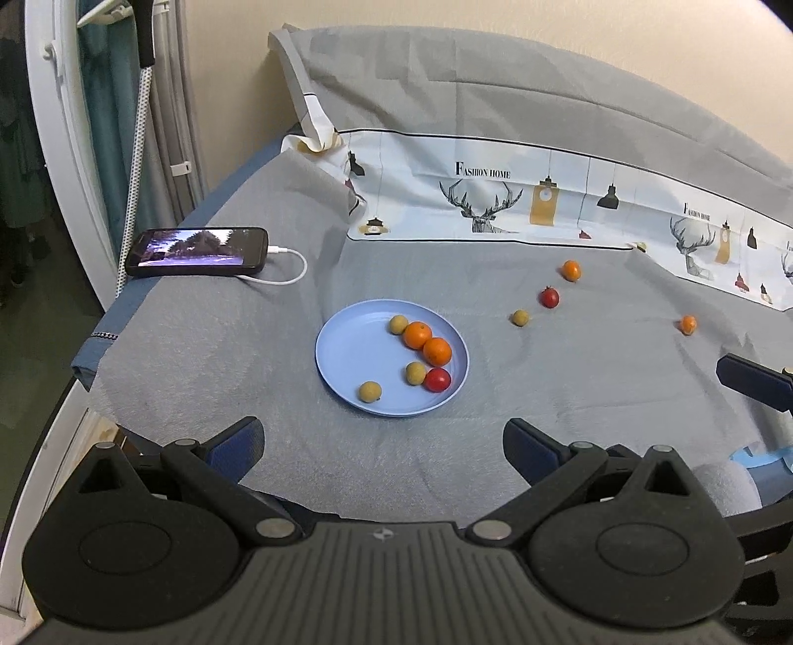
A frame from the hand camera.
the light blue plate breadth: 7.7 inches
depth at the red tomato @ (436, 381): 17.4 inches
depth order the phone vs the light blue plate - farther: The light blue plate
distance from camera to the grey cloth @ (604, 368): 19.6 inches
